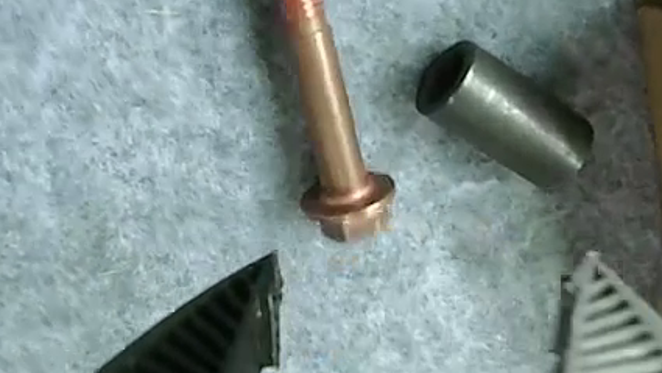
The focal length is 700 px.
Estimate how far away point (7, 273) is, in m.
0.154
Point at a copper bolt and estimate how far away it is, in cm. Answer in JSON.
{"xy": [323, 99], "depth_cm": 14.3}
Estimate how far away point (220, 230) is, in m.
0.158
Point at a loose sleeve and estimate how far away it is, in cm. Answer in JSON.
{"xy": [505, 117], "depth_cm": 14.2}
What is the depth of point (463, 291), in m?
0.173
